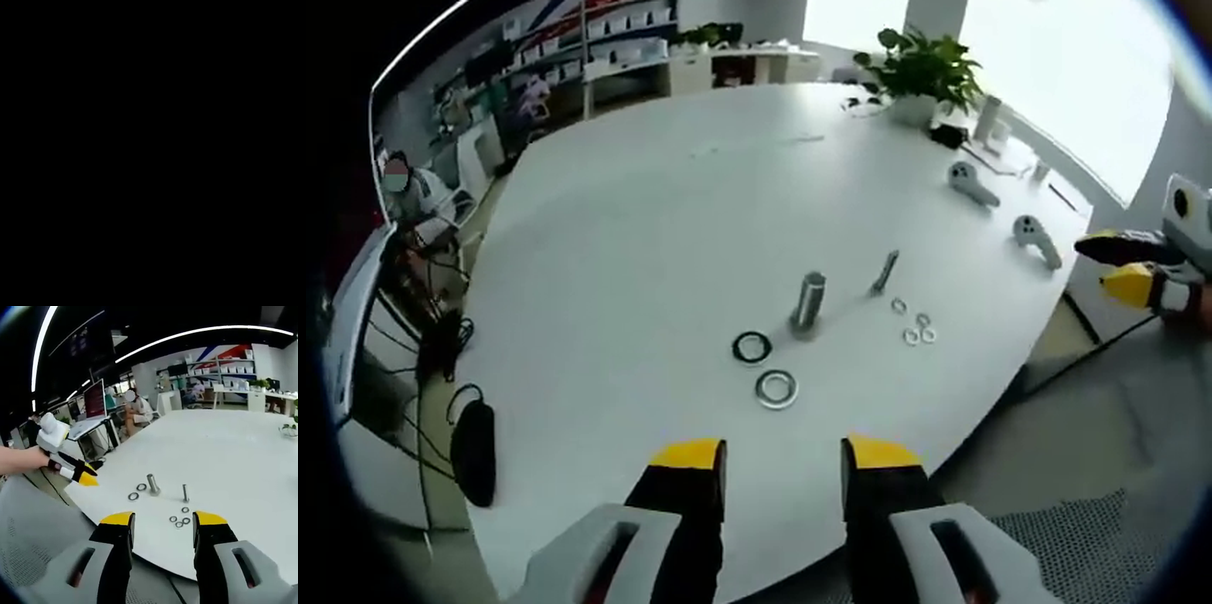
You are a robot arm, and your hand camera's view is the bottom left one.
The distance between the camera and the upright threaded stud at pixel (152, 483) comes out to 360 mm.
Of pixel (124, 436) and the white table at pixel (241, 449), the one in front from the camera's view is the white table at pixel (241, 449).
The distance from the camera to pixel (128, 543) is 71 mm.
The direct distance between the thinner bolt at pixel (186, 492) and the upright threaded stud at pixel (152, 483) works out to 97 mm.
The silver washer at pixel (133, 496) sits 397 mm from the camera.
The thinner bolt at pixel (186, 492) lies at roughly 309 mm from the camera.
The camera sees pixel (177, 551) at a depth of 213 mm.
